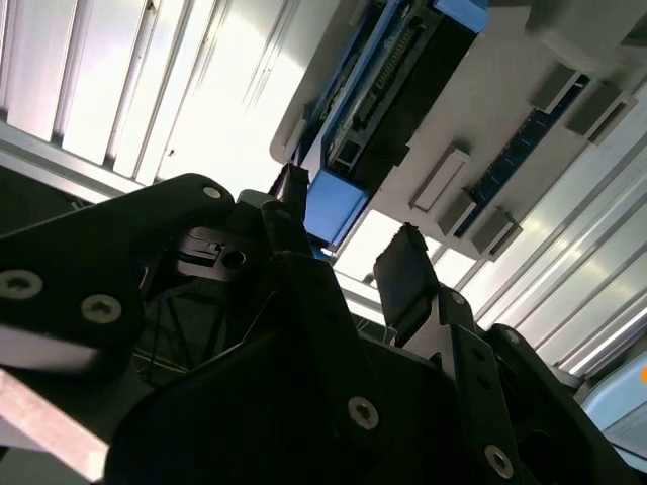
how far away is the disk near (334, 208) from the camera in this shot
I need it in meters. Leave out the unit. 0.157
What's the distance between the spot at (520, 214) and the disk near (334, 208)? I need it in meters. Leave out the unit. 0.237
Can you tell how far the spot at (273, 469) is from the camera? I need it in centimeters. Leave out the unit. 5.9
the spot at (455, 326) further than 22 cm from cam no
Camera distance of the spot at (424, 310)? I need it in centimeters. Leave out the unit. 11.9
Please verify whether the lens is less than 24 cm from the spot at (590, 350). no
